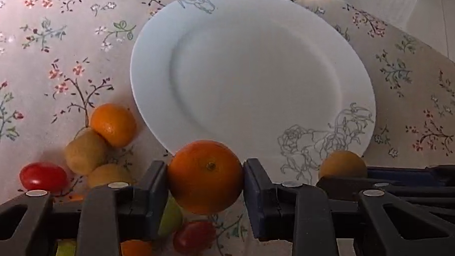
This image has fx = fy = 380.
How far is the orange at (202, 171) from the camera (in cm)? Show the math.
Actual size ≈ 2.9 cm
Edge pixels: (188, 144), (221, 209)
Size in pixels = √((221 - 188)² + (209 - 144)²) = 73 px
Distance from the camera = focal length × actual size / size in pixels = 380 × 2.9 / 73 = 15.1 cm
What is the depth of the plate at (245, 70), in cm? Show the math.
Actual size ≈ 20.3 cm
Edge pixels: (133, 48), (375, 117)
Size in pixels = √((375 - 133)² + (117 - 48)²) = 252 px
Distance from the camera = focal length × actual size / size in pixels = 380 × 20.3 / 252 = 30.6 cm
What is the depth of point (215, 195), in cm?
13.7
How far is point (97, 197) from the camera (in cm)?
9.6
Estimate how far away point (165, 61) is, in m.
0.290
